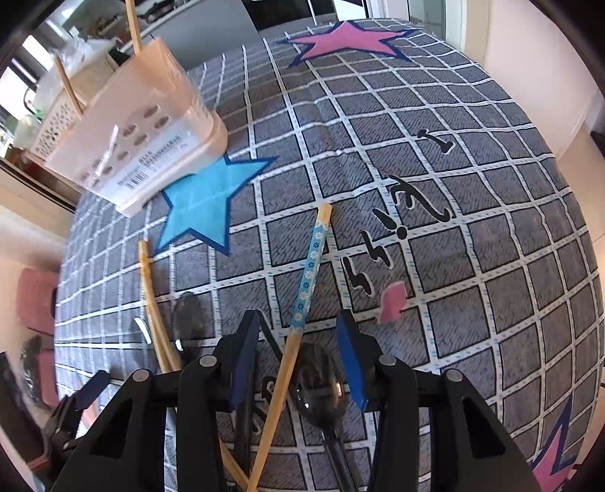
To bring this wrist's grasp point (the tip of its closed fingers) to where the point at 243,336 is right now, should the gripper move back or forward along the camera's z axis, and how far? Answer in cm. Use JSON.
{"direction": "back", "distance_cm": 3.5}

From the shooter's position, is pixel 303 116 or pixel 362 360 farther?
pixel 303 116

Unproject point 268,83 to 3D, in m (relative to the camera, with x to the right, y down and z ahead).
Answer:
(-0.034, -0.214, 0.225)

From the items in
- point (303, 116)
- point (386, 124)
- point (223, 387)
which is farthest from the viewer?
point (303, 116)

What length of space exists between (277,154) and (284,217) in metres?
0.061

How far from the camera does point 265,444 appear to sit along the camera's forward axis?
107mm

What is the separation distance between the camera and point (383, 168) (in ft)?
0.481

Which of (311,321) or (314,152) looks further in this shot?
(314,152)

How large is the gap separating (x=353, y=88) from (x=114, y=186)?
262mm

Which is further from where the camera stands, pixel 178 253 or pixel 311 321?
pixel 178 253

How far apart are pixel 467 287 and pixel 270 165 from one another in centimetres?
16.7

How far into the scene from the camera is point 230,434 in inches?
4.80

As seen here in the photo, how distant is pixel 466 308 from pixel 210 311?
0.545 ft

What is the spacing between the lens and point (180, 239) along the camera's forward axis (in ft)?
0.597

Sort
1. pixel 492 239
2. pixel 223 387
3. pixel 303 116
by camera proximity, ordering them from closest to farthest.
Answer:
1. pixel 223 387
2. pixel 492 239
3. pixel 303 116

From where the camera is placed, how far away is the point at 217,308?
152 millimetres

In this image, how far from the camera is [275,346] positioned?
13.4cm

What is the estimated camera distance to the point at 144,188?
0.639 feet

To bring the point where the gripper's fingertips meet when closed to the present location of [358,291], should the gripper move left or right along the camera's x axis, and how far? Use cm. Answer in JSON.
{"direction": "right", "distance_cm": 3.5}

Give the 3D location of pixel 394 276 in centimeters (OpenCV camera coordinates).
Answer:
(5.7, 1.0, 12.6)

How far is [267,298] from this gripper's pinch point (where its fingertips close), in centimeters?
2.7

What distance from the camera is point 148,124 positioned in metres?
0.137

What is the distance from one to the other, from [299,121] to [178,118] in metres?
0.107

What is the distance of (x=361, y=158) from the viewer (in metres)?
0.155

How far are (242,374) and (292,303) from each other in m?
0.064

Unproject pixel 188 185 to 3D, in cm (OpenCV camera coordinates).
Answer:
(-10.5, -7.2, 20.2)

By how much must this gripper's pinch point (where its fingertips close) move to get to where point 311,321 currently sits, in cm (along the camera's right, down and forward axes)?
(0.8, 0.0, 0.3)
